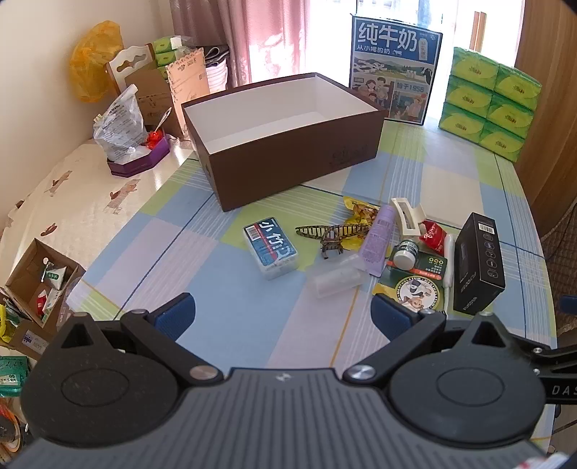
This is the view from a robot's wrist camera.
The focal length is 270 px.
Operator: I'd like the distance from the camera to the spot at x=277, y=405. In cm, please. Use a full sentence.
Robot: Seen from the camera, the spot at x=277, y=405 lies at a depth of 4.9 centimetres.
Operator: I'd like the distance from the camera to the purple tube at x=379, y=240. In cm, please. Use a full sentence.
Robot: Looking through the camera, the purple tube at x=379, y=240 is about 37.2 centimetres away.
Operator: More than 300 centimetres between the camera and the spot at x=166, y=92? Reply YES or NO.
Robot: NO.
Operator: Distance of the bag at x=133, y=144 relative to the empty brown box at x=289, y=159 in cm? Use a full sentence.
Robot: A straight line from the empty brown box at x=289, y=159 to the bag at x=133, y=144 would be 97.9 centimetres long.
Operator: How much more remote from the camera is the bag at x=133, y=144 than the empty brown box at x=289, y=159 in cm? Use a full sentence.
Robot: The bag at x=133, y=144 sits deeper in the scene than the empty brown box at x=289, y=159, by 62.8 centimetres.
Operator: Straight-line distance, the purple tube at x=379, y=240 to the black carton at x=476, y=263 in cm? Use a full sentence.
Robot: A straight line from the purple tube at x=379, y=240 to the black carton at x=476, y=263 would be 14.7 centimetres long.
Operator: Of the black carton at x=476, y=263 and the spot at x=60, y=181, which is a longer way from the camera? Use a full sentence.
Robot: When the black carton at x=476, y=263 and the spot at x=60, y=181 are compared by camera distance, the farther is the spot at x=60, y=181.
